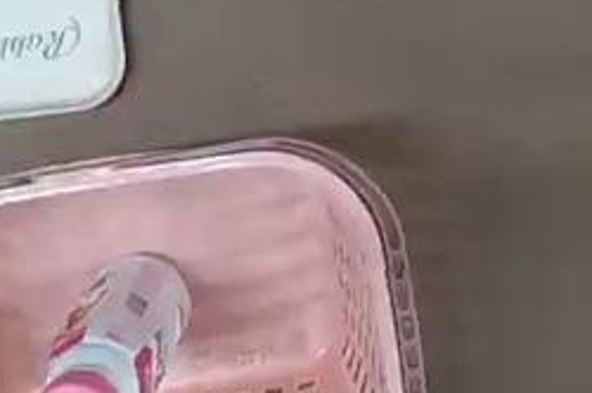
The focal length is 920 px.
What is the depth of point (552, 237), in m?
0.61
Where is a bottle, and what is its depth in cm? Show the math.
Location: (107, 356)
Endpoints: (60, 335), (160, 384)
Apparent span = √((160 − 60)² + (384 − 335)²) = 111 px
Actual span ≈ 5.8 cm
Distance = focal length × actual span / apparent span = 920 × 5.8 / 111 = 48.1 cm
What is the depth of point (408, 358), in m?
0.44
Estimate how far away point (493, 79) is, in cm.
59.9
